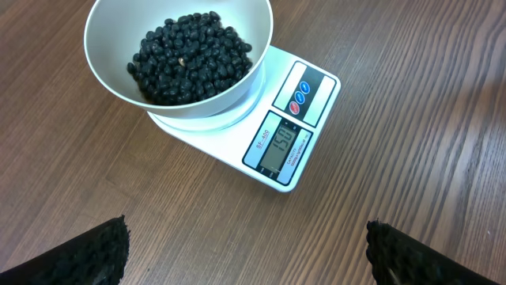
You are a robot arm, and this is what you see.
> Forward distance along the approach axis, fingertips to the bowl seen at (103, 75)? I need it in inches.
6.0 inches
> Hand frame: the bowl seen at (103, 75)'s up/down offset from the tool axis? I need it in inches.
up by 1.1 inches
> How far is the scale seen at (288, 142) from my fingertips? I need it in inches.
7.6 inches
> what's the side-to-side gap from the fingers to the bowl seen at (103, 75)
I need it in inches.
left by 5.1 inches
